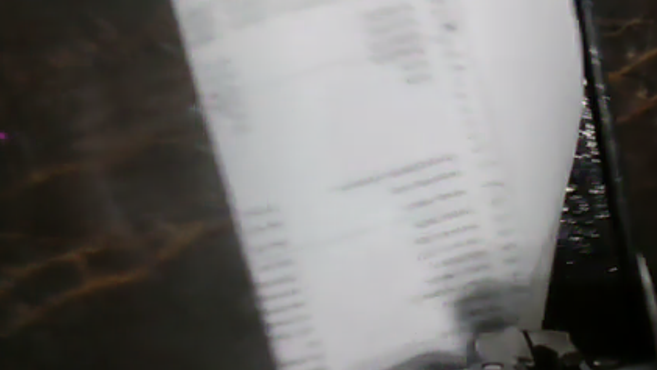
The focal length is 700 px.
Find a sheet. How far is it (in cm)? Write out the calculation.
Pixel: (378, 142)
Edge pixels: (222, 174), (580, 72)
Size in the image = sqrt((580 - 222)^2 + (174 - 72)^2) = 372 px
True size: about 14.5 cm
Depth = focal length * true size / size in the image = 700 * 14.5 / 372 = 27.3 cm
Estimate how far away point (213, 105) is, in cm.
27.8
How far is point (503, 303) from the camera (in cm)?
27.5
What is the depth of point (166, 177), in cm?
27.9
